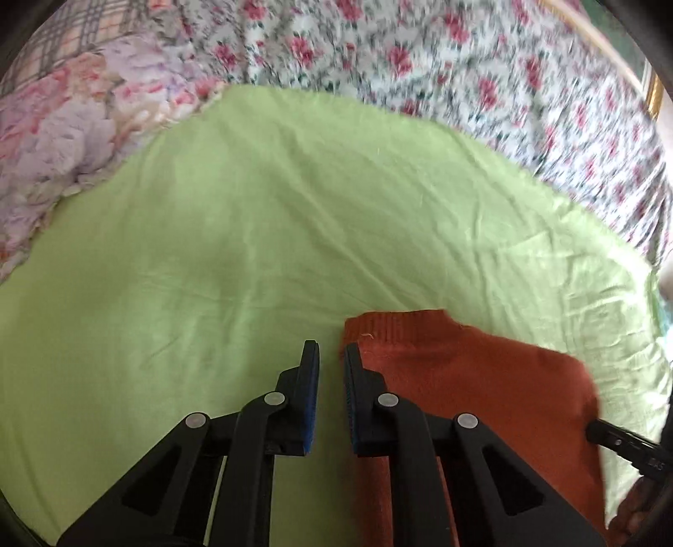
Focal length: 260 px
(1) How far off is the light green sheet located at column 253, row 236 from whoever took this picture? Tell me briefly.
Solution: It's about 19.8cm away.
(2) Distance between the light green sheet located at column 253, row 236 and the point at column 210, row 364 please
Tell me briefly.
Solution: It comes to 10.5cm.
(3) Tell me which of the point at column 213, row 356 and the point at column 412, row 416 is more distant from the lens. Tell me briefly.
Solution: That would be the point at column 213, row 356.
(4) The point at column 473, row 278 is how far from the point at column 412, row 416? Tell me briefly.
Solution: It comes to 19.5cm.
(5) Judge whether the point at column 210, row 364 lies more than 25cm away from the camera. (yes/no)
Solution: No.
